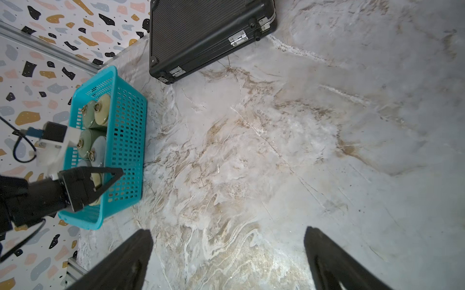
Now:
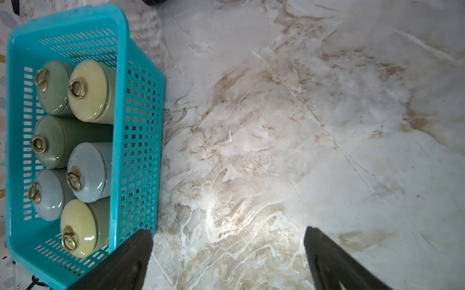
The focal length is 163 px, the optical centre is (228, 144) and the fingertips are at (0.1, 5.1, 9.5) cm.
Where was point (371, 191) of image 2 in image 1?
[323, 208]
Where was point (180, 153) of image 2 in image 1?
[184, 184]
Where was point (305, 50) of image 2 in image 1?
[263, 103]
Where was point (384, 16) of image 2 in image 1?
[311, 76]
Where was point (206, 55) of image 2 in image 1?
[201, 112]
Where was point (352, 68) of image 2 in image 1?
[296, 113]
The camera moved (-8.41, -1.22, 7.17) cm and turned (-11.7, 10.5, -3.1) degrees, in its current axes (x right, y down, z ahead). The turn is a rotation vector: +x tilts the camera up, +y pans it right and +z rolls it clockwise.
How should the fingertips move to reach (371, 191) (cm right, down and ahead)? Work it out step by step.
In image 1: (323, 208)
Lens distortion: small
Without the rotation = (323, 208) rotated by (11.7, -10.5, 3.1) degrees = (280, 172)
Disparity in x = 280 - 371 = -91 px
Pixels from centre = 280 - 228 = 52 px
Depth = (focal length * move right - pixels from centre * move ahead) / disparity = (163 * (-8.41) - 52 * 7.17) / (-91) = (-1370.83 - 372.84) / (-91) = -1743.67 / (-91) = 19.2 cm
Right of the camera: about 16.9 cm
Down from the camera: about 5.2 cm
From the fingertips = (right, down, depth) - fingertips = (16.9, 5.2, 19.2) - (0.1, 5.1, 9.5) = (16.8, 0.1, 9.7) cm
Would closing now pinch that exact spot? no
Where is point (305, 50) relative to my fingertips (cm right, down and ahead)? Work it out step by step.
In image 1: (263, 103)
Lens distortion: small
Without the rotation = (263, 103) rotated by (11.7, -10.5, 3.1) degrees = (237, 68)
Disparity in x = 237 - 305 = -68 px
Pixels from centre = 237 - 228 = 9 px
Depth = (focal length * move right - pixels from centre * move ahead) / disparity = (163 * (-8.41) - 9 * 7.17) / (-68) = (-1370.83 - 64.53) / (-68) = -1435.36 / (-68) = 21.1 cm
Right of the camera: about 9.8 cm
Down from the camera: about -11.4 cm
From the fingertips = (right, down, depth) - fingertips = (9.8, -11.4, 21.1) - (0.1, 5.1, 9.5) = (9.7, -16.5, 11.6) cm
Would closing now pinch that exact spot? no
